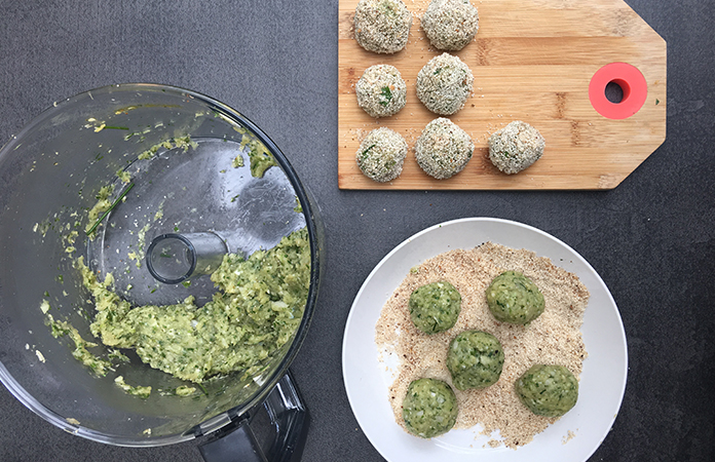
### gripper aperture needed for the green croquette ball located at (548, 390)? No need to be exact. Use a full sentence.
A gripper closing on the green croquette ball located at (548, 390) needs an opening of about 2 inches.

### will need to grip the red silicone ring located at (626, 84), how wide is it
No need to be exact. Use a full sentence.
The physical width of the red silicone ring located at (626, 84) comes out to 2 inches.

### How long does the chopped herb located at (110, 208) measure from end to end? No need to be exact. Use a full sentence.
The true length of the chopped herb located at (110, 208), not its pixel size, is 2 inches.

